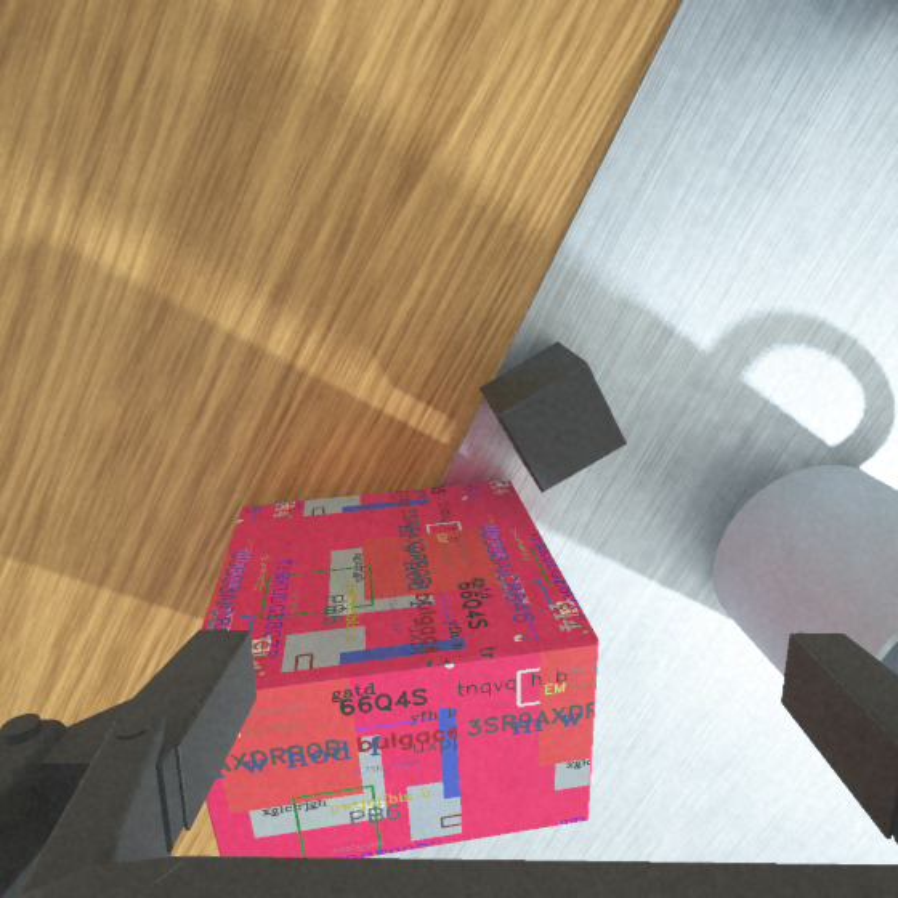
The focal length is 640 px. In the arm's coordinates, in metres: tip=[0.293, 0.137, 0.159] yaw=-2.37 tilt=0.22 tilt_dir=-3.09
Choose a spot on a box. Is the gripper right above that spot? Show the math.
Box: pixel (401, 675)
Where the gripper would land: (432, 426)
Error right in the image: about -0.019 m
Error up in the image: about -0.026 m
Image right, in the arm's axes = (cos(yaw), sin(yaw)) = (cos(-2.37), sin(-2.37)) = (-0.717, -0.697)
Image up, in the arm's axes = (-sin(yaw), cos(yaw)) = (0.697, -0.717)
Move = error right * image right + error up * image up = -0.019 * (-0.717, -0.697) + (-0.026) * (0.697, -0.717) = (-0.004, 0.032) m
New position = tip + move = (0.293, 0.137) + (-0.004, 0.032) = (0.289, 0.169) m
Distance to move = sqrt((-0.004)^2 + 0.032^2) = 0.032 m
Lined up (within 0.02 m)? 0.032 >= 0.02, so no
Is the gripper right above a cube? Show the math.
Cube: pixel (554, 414)
Where the gripper would land: (432, 426)
Error right in the image: about 0.035 m
Error up in the image: about 0.015 m
Image right, in the arm's axes = (cos(yaw), sin(yaw)) = (cos(-2.37), sin(-2.37)) = (-0.717, -0.697)
Image up, in the arm's axes = (-sin(yaw), cos(yaw)) = (0.697, -0.717)
Move = error right * image right + error up * image up = 0.035 * (-0.717, -0.697) + 0.015 * (0.697, -0.717) = (-0.015, -0.035) m
New position = tip + move = (0.293, 0.137) + (-0.015, -0.035) = (0.278, 0.102) m
Distance to move = sqrt((-0.015)^2 + (-0.035)^2) = 0.038 m
Lined up (within 0.02 m)? 0.038 >= 0.02, so no
